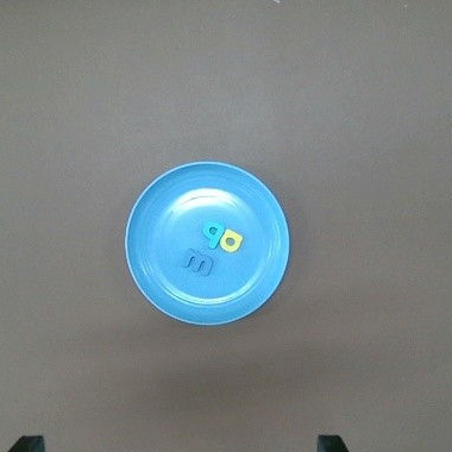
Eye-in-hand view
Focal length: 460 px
- Before the grasp: does the blue plate fit within a 86 mm grip aperture? True or false?
- false
